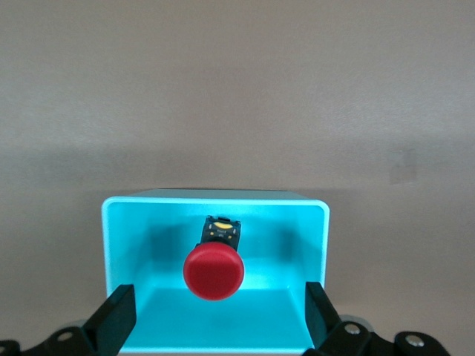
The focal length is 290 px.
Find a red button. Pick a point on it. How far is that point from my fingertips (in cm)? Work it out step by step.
Where the fingertips would meet: at (221, 289), depth ≈ 16.4 cm
Red button: at (213, 270), depth ≈ 17.5 cm
Ahead = object depth - fingertip depth = 17.5 - 16.4 = 1.1 cm
Right of the fingertips ≈ -0.6 cm
Down from the fingertips ≈ -0.8 cm
Distance = √(ahead² + right² + down²) = √(1.1² + (-0.6)² + (-0.8)²) = 1.5 cm
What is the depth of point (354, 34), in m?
0.230
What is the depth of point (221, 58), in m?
0.231
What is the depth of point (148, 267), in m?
0.248
